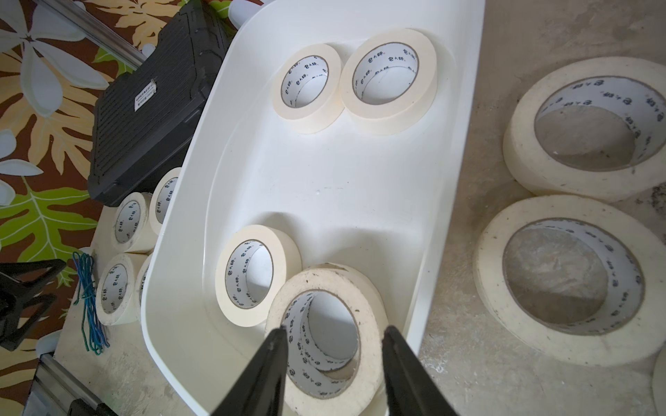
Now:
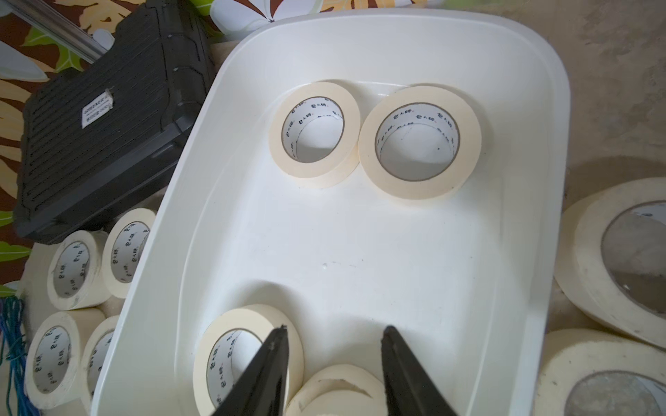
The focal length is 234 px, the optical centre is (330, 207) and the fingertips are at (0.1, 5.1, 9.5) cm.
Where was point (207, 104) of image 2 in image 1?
[222, 71]
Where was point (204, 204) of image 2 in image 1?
[222, 152]
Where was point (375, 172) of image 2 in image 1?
[353, 104]
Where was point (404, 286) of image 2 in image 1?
[381, 197]
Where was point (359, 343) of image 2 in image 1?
[345, 247]
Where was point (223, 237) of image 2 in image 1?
[238, 182]
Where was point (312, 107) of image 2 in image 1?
[306, 68]
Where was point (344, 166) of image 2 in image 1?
[330, 105]
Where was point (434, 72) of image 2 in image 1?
[396, 18]
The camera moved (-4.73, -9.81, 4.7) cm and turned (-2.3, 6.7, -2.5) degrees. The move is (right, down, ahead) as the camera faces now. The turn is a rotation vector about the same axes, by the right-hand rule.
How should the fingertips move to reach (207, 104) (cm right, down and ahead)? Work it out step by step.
In image 1: (222, 71)
Lens distortion: small
Without the rotation = (222, 71) rotated by (2.3, -6.7, 2.5) degrees = (190, 43)
Shift in y = 43 - 104 = -61 px
Pixels from centre = 43 - 207 = -164 px
Depth = (focal length * move down - pixels from centre * move ahead) / shift = (234 * (-9.81) - (-164) * 4.7) / (-61) = (-2295.54 - (-770.8)) / (-61) = -1524.74 / (-61) = 25.0 cm
Right of the camera ≈ -13.1 cm
Down from the camera ≈ -10.3 cm
Offset = (right, down, depth) - fingertips = (-13.1, -10.3, 25.0) - (0.1, 5.1, 9.5) = (-13.2, -15.4, 15.5) cm
Between the fingers? no
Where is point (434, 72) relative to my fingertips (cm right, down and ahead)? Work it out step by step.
In image 1: (396, 18)
Lens distortion: small, but non-square pixels can throw off triangulation
Estimated depth ≈ 24.3 cm
Right of the camera ≈ 10.8 cm
Down from the camera ≈ -13.0 cm
Offset = (right, down, depth) - fingertips = (10.8, -13.0, 24.3) - (0.1, 5.1, 9.5) = (10.7, -18.1, 14.8) cm
Between the fingers? no
